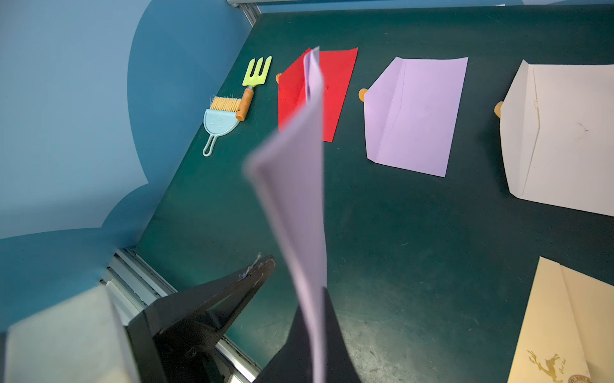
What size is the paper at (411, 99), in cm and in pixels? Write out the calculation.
True span ≈ 21.8 cm
Edges: (398, 167), (419, 59)
Span in the image = √((419 - 398)² + (167 - 59)²) = 110 px
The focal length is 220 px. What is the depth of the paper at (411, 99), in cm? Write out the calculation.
Depth = focal length × true span / span in the image = 220 × 21.8 / 110 = 43.6 cm
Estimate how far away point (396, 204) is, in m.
0.360
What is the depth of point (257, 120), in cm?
52.8
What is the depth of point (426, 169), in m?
0.362
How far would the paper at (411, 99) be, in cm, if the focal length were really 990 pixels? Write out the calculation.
Depth = focal length × true span / span in the image = 990 × 21.8 / 110 = 196.2 cm
